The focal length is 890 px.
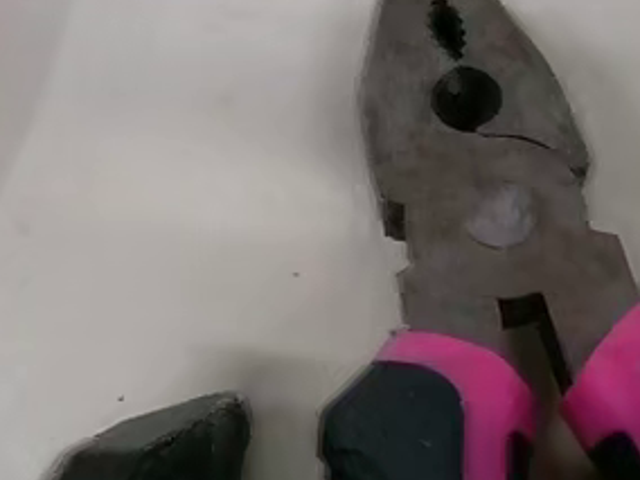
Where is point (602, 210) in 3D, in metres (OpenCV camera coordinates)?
(0.037, -0.004, 0.115)

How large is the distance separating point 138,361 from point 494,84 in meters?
0.055

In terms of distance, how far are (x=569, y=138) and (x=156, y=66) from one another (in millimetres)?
60

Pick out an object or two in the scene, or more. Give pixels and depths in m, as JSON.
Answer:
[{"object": "pink-and-black pliers", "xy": [503, 375], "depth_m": 0.088}]

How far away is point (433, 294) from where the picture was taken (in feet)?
0.318

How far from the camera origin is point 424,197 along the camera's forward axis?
10.4 centimetres

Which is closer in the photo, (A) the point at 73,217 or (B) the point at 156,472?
(B) the point at 156,472

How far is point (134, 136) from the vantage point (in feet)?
0.419

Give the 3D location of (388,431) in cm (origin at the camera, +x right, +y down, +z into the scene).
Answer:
(0.7, 1.8, 8.5)

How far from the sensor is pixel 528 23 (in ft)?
0.432

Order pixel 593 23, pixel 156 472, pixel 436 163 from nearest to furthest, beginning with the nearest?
pixel 156 472, pixel 436 163, pixel 593 23

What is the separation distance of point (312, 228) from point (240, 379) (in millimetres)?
22

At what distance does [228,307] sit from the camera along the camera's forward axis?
0.113 meters

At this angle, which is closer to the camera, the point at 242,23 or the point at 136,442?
the point at 136,442

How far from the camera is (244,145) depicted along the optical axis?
125 millimetres

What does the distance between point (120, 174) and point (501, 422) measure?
0.065m

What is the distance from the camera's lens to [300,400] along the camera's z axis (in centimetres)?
10.5

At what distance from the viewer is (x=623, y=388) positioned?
86 mm
